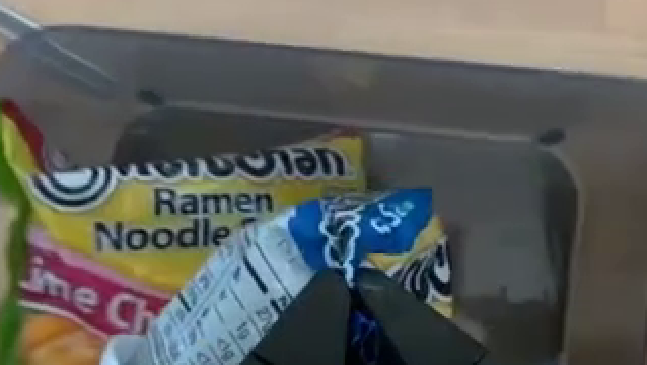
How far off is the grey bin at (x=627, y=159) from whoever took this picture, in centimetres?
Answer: 24.2 centimetres.
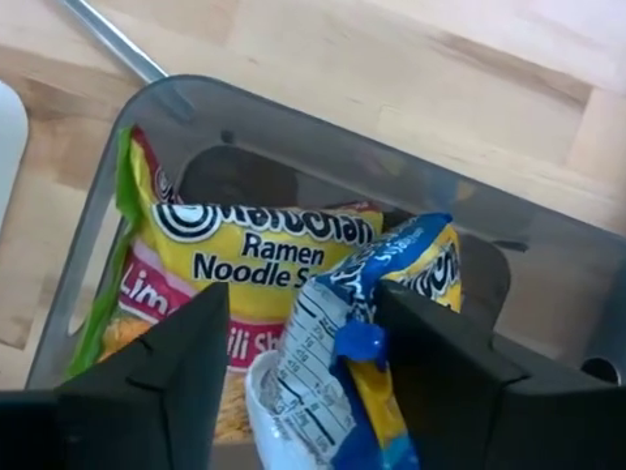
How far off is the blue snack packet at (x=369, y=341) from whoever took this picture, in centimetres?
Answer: 10.4 centimetres.
